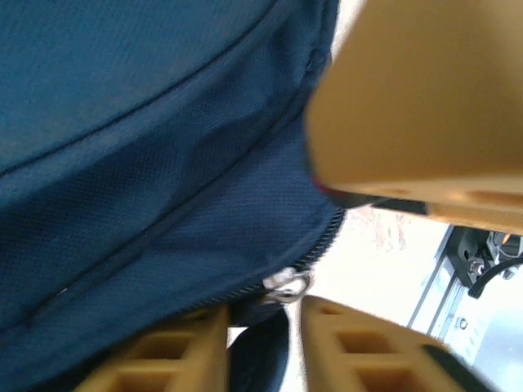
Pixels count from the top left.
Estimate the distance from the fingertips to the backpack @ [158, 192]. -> approx. 4.9 centimetres
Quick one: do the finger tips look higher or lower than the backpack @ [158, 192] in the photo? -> lower
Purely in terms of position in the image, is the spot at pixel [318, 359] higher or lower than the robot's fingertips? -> lower
